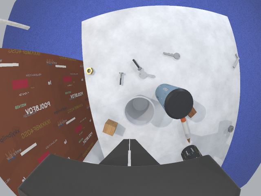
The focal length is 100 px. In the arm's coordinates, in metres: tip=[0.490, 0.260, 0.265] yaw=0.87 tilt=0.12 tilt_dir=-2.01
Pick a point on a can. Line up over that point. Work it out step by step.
Can: at (174, 100)
Where the gripper would land: (137, 103)
Gap right in the image ≈ 0.065 m
Gap up in the image ≈ 0.039 m
Image right, in the arm's axes = (cos(yaw), sin(yaw)) = (cos(0.87), sin(0.87)) = (0.645, 0.764)
Image up, in the arm's axes = (-sin(yaw), cos(yaw)) = (-0.764, 0.645)
Move = gap right * image right + gap up * image up = 0.065 * (0.645, 0.764) + 0.039 * (-0.764, 0.645) = (0.012, 0.075) m
Target = tip + move = (0.490, 0.260) + (0.012, 0.075) = (0.502, 0.335) m
Length of the move = sqrt(0.012^2 + 0.075^2) = 0.076 m
Lined up before the move (within 0.02 m)? 0.076 >= 0.02, so no
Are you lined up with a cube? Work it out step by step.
Cube: at (110, 127)
Where the gripper would land: (137, 103)
Gap right in the image ≈ -0.075 m
Gap up in the image ≈ -0.068 m
Image right, in the arm's axes = (cos(yaw), sin(yaw)) = (cos(0.87), sin(0.87)) = (0.645, 0.764)
Image up, in the arm's axes = (-sin(yaw), cos(yaw)) = (-0.764, 0.645)
Move = gap right * image right + gap up * image up = -0.075 * (0.645, 0.764) + (-0.068) * (-0.764, 0.645) = (0.004, -0.101) m
Target = tip + move = (0.490, 0.260) + (0.004, -0.101) = (0.494, 0.159) m
Length of the move = sqrt(0.004^2 + (-0.101)^2) = 0.101 m
Lined up (within 0.02 m)? 0.101 >= 0.02, so no
